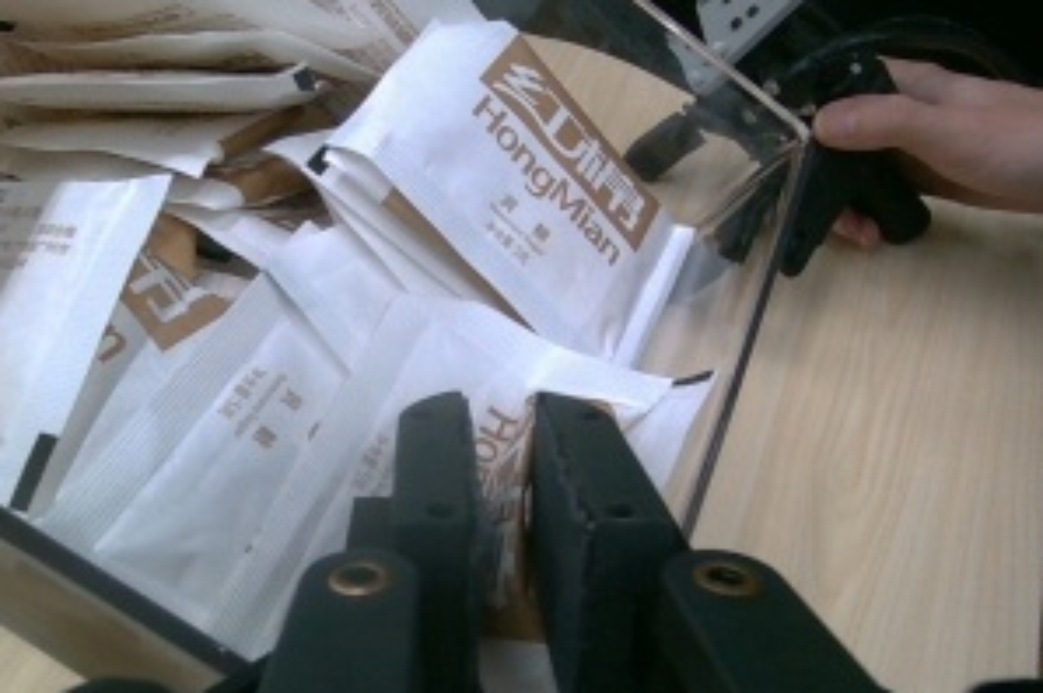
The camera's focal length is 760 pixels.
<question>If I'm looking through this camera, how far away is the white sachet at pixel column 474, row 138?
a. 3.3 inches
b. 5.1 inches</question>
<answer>b</answer>
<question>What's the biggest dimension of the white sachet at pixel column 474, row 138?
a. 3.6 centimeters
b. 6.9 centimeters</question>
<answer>b</answer>
